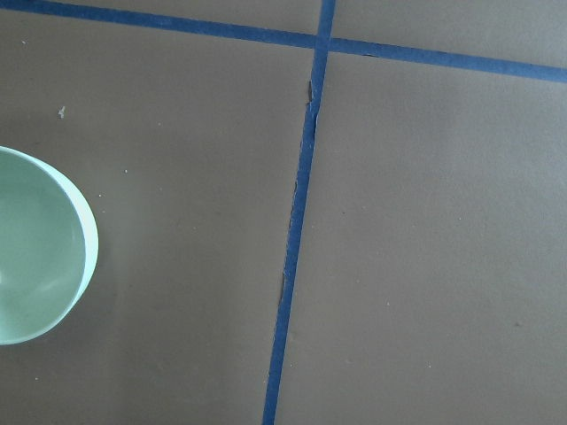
**What's the camera's distance to pixel 183,408? [centimetres] Use a full sentence.**
The depth of pixel 183,408 is 33.6 cm.

**What's the camera's distance to pixel 552,139? [centimetres] Use a full sentence.**
The depth of pixel 552,139 is 30.4 cm.

**What's the camera's distance to pixel 496,36? [centimetres] Use a full sentence.**
The depth of pixel 496,36 is 29.8 cm.

